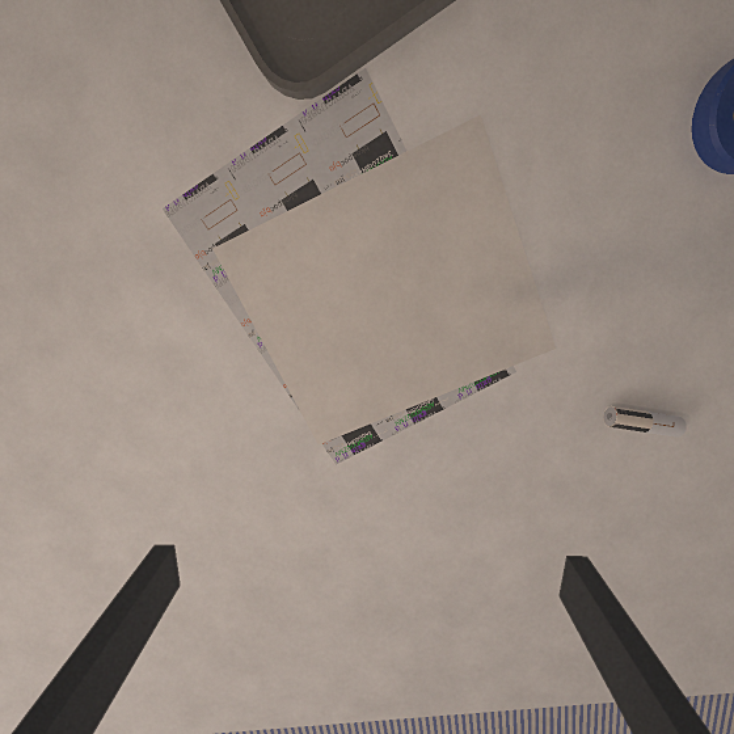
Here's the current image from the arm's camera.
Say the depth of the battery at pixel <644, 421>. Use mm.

382 mm

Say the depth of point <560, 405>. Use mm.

400 mm

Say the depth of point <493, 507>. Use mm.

437 mm

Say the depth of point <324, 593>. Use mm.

476 mm

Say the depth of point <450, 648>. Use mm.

499 mm

